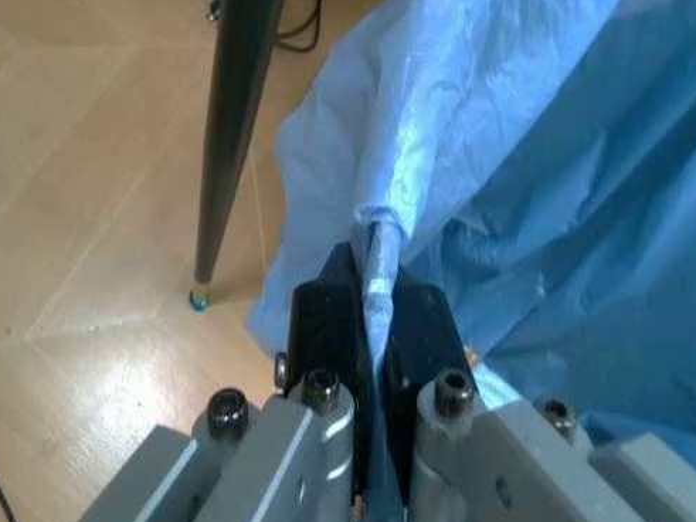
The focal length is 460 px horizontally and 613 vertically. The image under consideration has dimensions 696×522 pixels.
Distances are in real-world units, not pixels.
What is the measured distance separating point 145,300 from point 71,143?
0.244 meters

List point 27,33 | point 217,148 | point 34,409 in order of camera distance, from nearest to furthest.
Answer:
point 217,148 → point 34,409 → point 27,33

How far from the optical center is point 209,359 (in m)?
0.765

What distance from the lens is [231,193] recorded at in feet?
1.676

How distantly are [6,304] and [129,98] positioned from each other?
0.332 meters

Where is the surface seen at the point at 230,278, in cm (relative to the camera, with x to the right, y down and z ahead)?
(-20.8, 2.5, 80.5)

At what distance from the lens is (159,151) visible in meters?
0.813

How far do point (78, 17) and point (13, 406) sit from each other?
1.721 ft

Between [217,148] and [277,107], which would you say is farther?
[277,107]

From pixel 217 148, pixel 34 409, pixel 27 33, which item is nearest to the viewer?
pixel 217 148

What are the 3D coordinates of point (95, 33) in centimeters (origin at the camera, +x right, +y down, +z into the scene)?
(-46.4, -31.4, 82.4)

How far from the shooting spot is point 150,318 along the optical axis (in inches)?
29.55

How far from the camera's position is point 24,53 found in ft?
2.548

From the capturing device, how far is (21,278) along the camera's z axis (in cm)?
70.3

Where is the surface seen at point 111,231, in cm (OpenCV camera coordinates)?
(-40.2, -3.6, 76.0)

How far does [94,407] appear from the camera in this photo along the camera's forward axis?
69.7 centimetres

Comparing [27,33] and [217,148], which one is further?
[27,33]

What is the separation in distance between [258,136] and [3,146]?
0.429 m

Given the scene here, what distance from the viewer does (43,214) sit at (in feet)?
2.402

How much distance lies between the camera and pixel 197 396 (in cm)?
74.4

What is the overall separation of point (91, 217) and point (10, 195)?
12.7 cm

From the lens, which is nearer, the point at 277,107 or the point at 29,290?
the point at 29,290

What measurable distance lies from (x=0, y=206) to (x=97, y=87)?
0.221 meters
